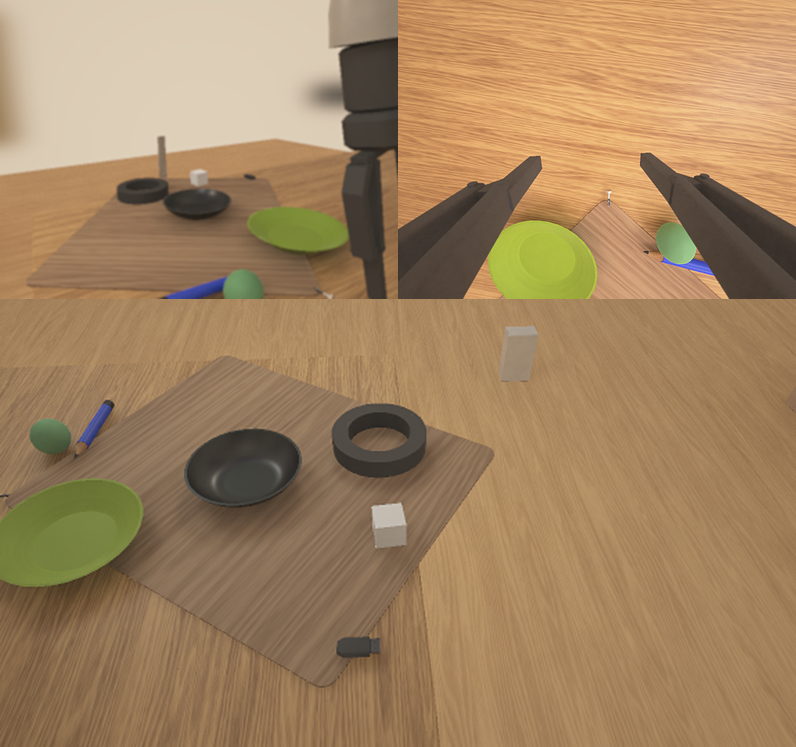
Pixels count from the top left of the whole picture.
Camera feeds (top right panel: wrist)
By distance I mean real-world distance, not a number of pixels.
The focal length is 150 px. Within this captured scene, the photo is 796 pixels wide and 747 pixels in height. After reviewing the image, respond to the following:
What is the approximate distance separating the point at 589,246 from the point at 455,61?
291 millimetres

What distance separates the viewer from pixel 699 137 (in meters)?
0.181

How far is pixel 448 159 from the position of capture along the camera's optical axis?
0.209 metres

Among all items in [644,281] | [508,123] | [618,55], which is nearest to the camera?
[618,55]

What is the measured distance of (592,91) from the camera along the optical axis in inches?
7.09

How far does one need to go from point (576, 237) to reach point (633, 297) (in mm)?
141

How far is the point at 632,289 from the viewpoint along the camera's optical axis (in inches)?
8.84

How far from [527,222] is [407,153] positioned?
0.196 metres

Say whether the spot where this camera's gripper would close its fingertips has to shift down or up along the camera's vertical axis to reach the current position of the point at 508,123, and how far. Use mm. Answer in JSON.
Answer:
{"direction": "up", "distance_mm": 43}

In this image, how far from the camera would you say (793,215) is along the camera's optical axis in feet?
0.626

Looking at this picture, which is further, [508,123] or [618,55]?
[508,123]

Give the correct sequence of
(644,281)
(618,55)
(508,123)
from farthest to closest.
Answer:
(644,281) → (508,123) → (618,55)

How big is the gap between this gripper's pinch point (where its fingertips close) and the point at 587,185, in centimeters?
7.9

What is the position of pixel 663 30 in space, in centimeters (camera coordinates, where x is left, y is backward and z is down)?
(-7.0, -16.4, -12.7)

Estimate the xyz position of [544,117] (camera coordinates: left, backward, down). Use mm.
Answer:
(65, -189, -40)

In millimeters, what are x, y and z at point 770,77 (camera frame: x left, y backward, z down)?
(-186, -165, -77)

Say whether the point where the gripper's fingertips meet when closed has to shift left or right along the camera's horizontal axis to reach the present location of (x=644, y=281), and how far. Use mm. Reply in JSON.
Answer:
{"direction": "right", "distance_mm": 73}

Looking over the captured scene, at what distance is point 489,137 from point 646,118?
20.0cm

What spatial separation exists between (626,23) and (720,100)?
5.24 inches

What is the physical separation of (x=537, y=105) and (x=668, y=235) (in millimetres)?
216

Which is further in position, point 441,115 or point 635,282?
point 635,282

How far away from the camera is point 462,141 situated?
203mm

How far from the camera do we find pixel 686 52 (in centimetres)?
16.6

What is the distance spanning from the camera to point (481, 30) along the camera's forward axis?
17.6 centimetres

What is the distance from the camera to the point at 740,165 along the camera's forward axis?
7.24 inches

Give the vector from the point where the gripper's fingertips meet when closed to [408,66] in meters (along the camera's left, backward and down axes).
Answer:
(0.227, -0.056, -0.112)
